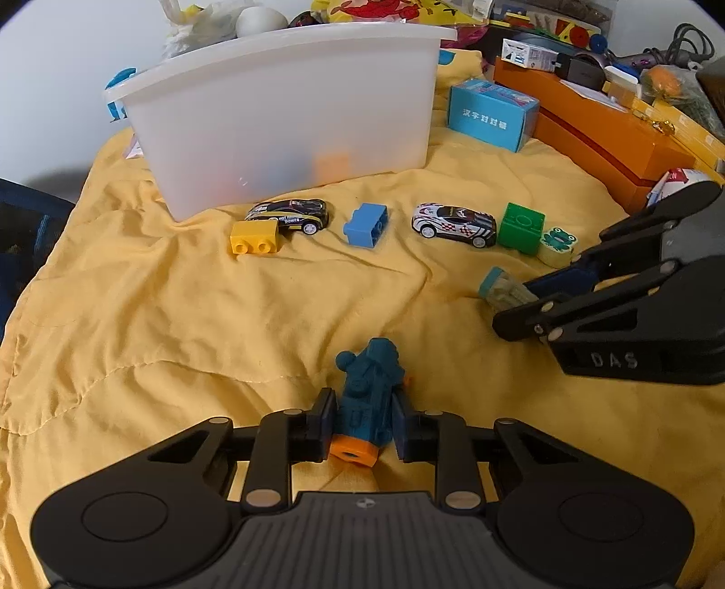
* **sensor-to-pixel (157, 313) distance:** 7.6 inches
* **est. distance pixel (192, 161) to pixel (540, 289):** 10.1 inches
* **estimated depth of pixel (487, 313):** 7.5 inches
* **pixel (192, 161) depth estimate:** 8.4 inches
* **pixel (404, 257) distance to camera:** 8.5 inches
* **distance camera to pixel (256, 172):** 9.6 inches
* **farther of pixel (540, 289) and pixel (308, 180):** pixel (308, 180)
